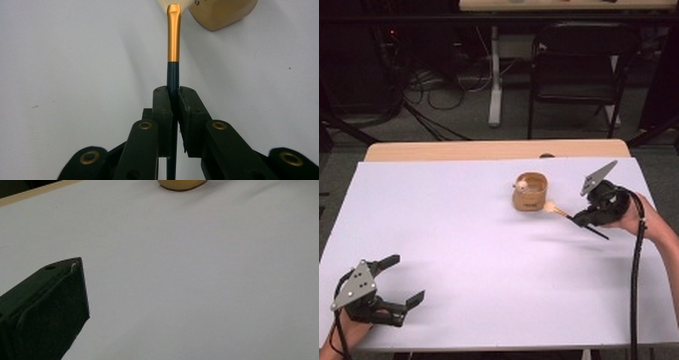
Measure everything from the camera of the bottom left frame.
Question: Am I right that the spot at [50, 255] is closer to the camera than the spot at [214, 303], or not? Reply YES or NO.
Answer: NO

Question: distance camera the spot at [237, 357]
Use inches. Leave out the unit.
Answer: 6.1

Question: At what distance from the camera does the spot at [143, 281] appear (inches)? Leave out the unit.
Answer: 8.9

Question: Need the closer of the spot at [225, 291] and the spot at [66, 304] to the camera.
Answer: spot at [66, 304]

